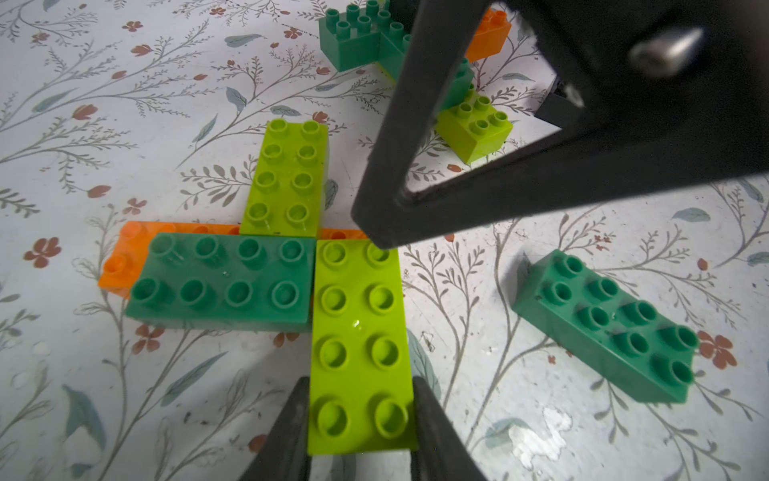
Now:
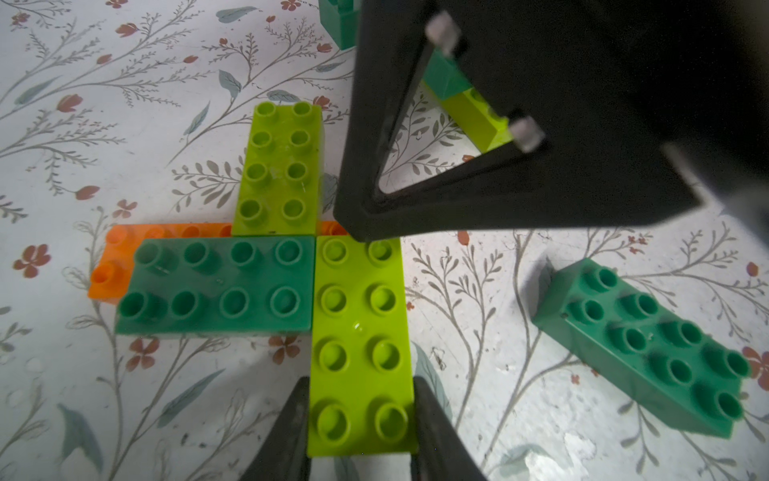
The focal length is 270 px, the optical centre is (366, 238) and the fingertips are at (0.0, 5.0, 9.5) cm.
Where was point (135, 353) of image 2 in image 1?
[141, 337]
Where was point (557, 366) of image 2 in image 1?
[535, 348]
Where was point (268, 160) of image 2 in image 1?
[278, 169]
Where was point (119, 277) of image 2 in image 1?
[129, 268]
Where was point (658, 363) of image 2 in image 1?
[621, 338]
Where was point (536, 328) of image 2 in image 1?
[516, 314]
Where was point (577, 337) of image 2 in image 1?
[553, 321]
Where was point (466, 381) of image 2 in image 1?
[453, 362]
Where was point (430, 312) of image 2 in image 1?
[419, 300]
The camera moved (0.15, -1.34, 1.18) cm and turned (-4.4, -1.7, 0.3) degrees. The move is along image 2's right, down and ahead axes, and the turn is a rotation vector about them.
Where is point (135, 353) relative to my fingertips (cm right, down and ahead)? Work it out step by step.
Match in image 1: (141, 337)
Lens distortion: small
Corrected for the turn = (141, 337) rotated by (4.4, 1.7, -0.3) degrees = (160, 313)
Shift in y = 313 − 353 = -40 px
Pixels from centre = 313 − 238 = 75 px
Depth = (focal length × move down − pixels from centre × move ahead) / shift = (270 × (-1.34) − 75 × 1.18) / (-40) = (-361.8 − 88.5) / (-40) = -450.3 / (-40) = 11.3 cm
Right of the camera ≈ -9.7 cm
Down from the camera ≈ 4.5 cm
Offset = (right, down, depth) − fingertips = (-9.7, 4.5, 11.3) − (0.0, 5.0, 9.5) = (-9.7, -0.5, 1.8) cm
Between the fingers? no
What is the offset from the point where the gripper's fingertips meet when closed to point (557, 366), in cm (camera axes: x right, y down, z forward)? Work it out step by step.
Match in image 1: (535, 348)
Lens distortion: small
Corrected for the turn = (535, 348) rotated by (4.4, 1.7, -0.3) degrees = (542, 325)
Shift in y = 325 − 366 = -41 px
Pixels from centre = 325 − 238 = 87 px
Depth = (focal length × move down − pixels from centre × move ahead) / shift = (270 × (-1.34) − 87 × 1.18) / (-41) = (-361.8 − 102.66) / (-41) = -464.46 / (-41) = 11.3 cm
Right of the camera ≈ 8.1 cm
Down from the camera ≈ 5.1 cm
Offset = (right, down, depth) − fingertips = (8.1, 5.1, 11.3) − (0.0, 5.0, 9.5) = (8.1, 0.1, 1.8) cm
Between the fingers? no
